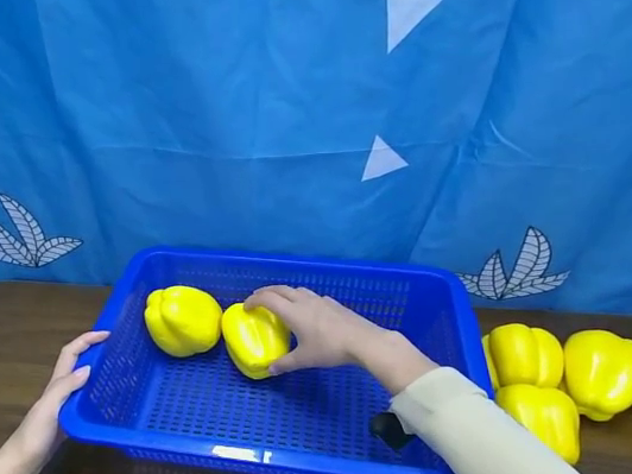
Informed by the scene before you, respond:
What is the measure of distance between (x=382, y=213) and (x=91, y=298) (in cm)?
38.2

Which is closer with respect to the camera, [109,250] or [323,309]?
[323,309]

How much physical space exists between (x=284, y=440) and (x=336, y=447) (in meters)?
0.050

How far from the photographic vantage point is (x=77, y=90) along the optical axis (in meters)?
0.506

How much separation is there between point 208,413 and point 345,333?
17.7 cm

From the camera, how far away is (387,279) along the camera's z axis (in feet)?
2.012

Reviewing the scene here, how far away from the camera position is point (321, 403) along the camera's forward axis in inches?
21.67

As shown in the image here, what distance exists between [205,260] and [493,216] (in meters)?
0.312

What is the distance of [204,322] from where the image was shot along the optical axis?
0.549 m

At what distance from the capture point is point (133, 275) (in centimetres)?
55.4

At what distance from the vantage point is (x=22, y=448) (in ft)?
1.264

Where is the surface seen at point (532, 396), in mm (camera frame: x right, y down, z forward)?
(191, 159, 516)

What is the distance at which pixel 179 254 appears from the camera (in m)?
0.606

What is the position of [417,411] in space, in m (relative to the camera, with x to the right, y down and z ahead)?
(0.074, 0.142, 0.409)

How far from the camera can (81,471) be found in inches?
18.12

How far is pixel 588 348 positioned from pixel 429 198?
0.226m

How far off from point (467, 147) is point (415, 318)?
0.195 meters

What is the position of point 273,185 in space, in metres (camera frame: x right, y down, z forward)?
(-0.045, -0.059, 0.585)

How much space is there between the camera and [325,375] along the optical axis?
57.8 cm
